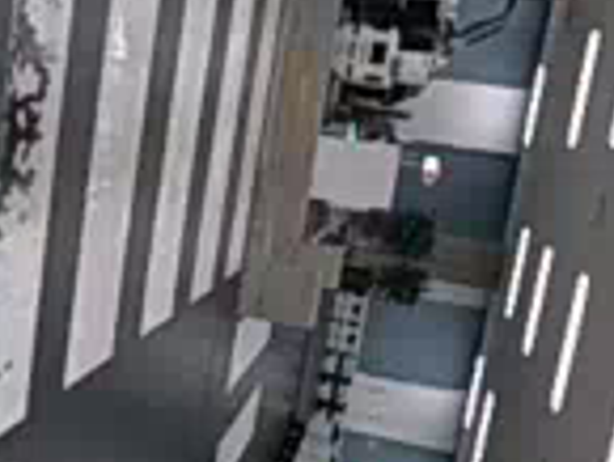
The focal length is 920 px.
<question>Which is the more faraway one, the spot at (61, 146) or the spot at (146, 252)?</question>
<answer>spot at (146, 252)</answer>
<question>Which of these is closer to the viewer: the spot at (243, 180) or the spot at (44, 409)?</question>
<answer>spot at (44, 409)</answer>
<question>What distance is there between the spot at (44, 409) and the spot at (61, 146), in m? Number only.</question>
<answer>0.90</answer>
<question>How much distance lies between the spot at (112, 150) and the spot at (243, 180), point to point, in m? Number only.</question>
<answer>2.73</answer>
